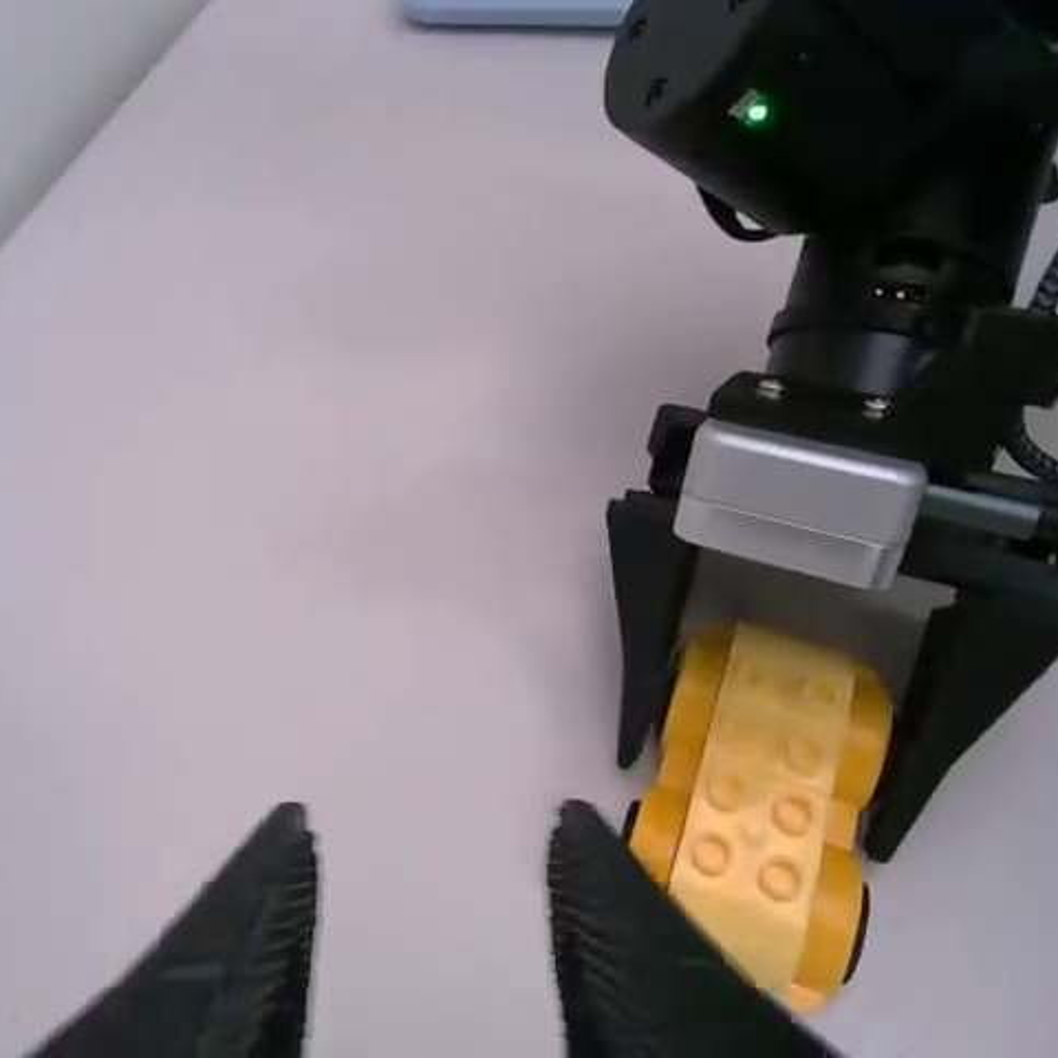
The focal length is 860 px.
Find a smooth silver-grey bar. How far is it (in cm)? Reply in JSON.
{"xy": [799, 510], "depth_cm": 17.3}
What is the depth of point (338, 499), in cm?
33.4
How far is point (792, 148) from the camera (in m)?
0.18
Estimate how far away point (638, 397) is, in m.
0.34
